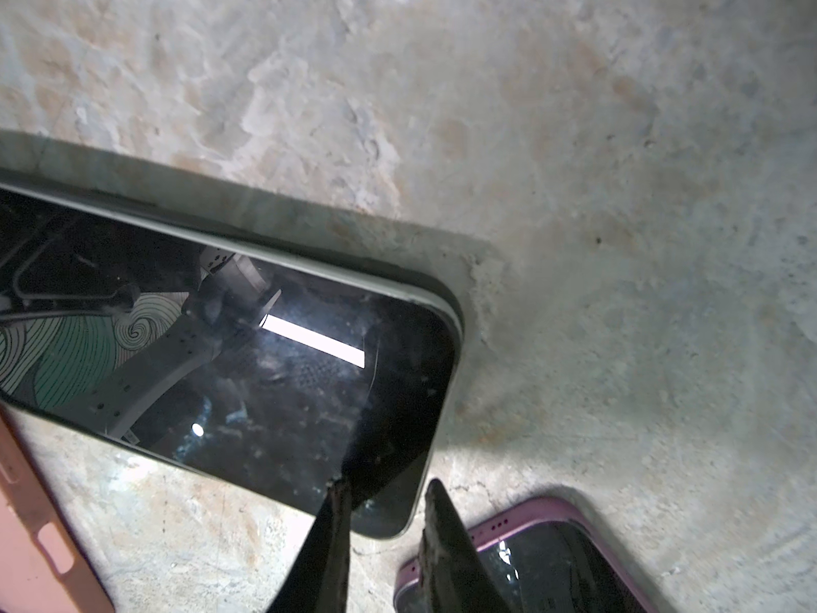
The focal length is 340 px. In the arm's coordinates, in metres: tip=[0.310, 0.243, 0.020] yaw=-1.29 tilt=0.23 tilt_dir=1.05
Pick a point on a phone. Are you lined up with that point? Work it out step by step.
Phone: at (551, 565)
Going straight down, the gripper lands at: (386, 478)
Gap right in the image ≈ 0.050 m
Gap up in the image ≈ -0.027 m
Image right, in the arm's axes = (cos(yaw), sin(yaw)) = (cos(-1.29), sin(-1.29)) = (0.277, -0.961)
Image up, in the arm's axes = (-sin(yaw), cos(yaw)) = (0.961, 0.277)
Move = gap right * image right + gap up * image up = 0.050 * (0.277, -0.961) + (-0.027) * (0.961, 0.277) = (-0.012, -0.056) m
New position = tip + move = (0.310, 0.243) + (-0.012, -0.056) = (0.298, 0.187) m
Length of the move = sqrt((-0.012)^2 + (-0.056)^2) = 0.057 m
Lined up (within 0.02 m)? 0.057 >= 0.02, so no
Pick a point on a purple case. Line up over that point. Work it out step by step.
Purple case: at (544, 509)
Going straight down, the gripper lands at: (386, 478)
Gap right in the image ≈ 0.047 m
Gap up in the image ≈ -0.010 m
Image right, in the arm's axes = (cos(yaw), sin(yaw)) = (cos(-1.29), sin(-1.29)) = (0.277, -0.961)
Image up, in the arm's axes = (-sin(yaw), cos(yaw)) = (0.961, 0.277)
Move = gap right * image right + gap up * image up = 0.047 * (0.277, -0.961) + (-0.010) * (0.961, 0.277) = (0.003, -0.048) m
New position = tip + move = (0.310, 0.243) + (0.003, -0.048) = (0.313, 0.195) m
Length of the move = sqrt(0.003^2 + (-0.048)^2) = 0.048 m
Already lined up (within 0.02 m)? 0.048 >= 0.02, so no
